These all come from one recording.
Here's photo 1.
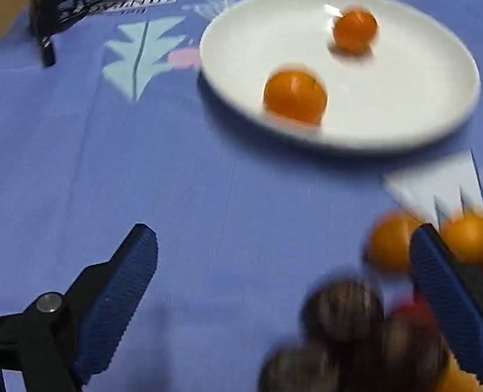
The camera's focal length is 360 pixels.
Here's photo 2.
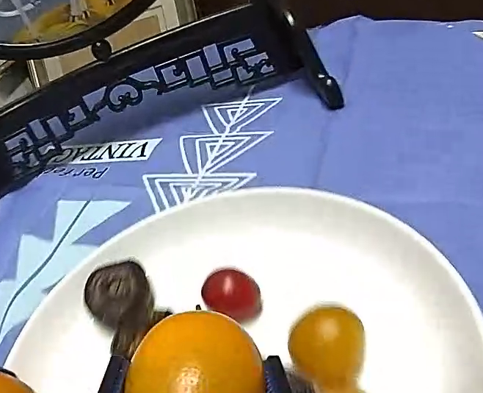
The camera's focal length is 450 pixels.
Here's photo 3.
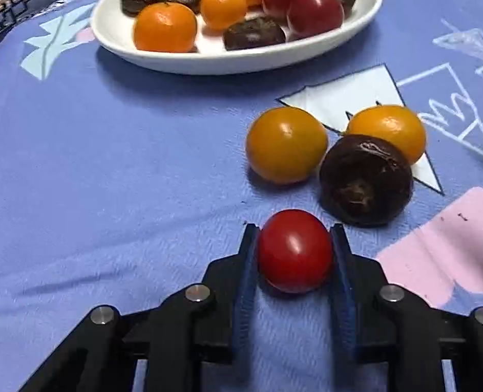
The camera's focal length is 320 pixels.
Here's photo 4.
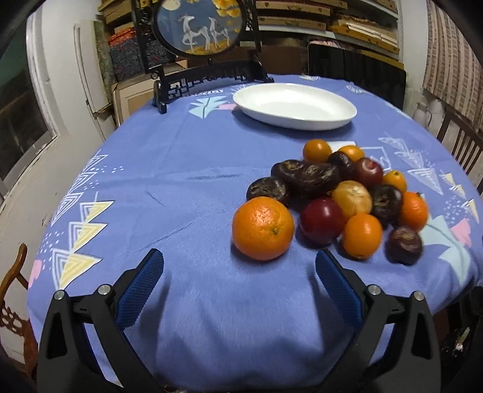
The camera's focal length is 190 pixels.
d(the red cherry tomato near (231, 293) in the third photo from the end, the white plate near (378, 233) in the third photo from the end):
8.5 centimetres
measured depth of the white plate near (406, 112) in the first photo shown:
27.5 centimetres
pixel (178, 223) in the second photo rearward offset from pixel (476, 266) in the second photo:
4.9 centimetres
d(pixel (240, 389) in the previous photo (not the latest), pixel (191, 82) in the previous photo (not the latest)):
18.2 centimetres
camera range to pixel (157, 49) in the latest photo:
97.1 centimetres
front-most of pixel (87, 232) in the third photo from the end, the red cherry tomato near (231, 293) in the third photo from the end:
The red cherry tomato near (231, 293) in the third photo from the end
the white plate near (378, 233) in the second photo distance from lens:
23.7 centimetres
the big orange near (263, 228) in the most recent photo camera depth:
12.1 centimetres
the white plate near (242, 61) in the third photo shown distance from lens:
16.6 centimetres
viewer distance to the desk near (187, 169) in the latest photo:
23.2 centimetres
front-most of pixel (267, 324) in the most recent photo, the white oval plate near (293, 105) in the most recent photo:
Pixel (267, 324) in the most recent photo
